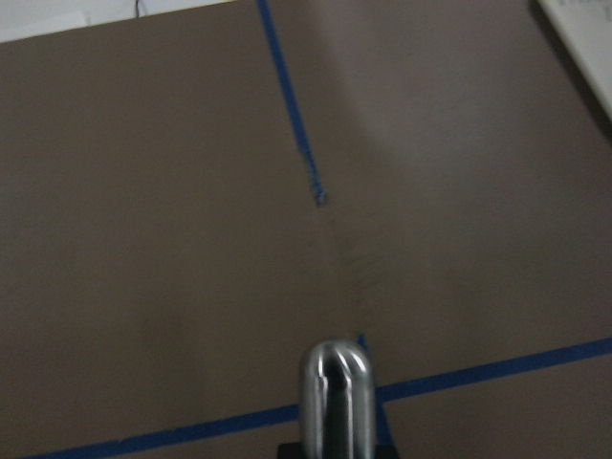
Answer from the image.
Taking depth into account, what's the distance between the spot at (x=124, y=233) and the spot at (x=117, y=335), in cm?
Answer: ~7.9 centimetres
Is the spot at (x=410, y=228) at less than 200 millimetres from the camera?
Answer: Nope
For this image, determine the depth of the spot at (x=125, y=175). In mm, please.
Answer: Maybe 371 millimetres.
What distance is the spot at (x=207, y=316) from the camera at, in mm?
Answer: About 320 millimetres.
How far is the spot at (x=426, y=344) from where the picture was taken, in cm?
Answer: It's 30.6 centimetres away.
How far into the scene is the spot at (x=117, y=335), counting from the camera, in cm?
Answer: I'd say 31.7 centimetres.
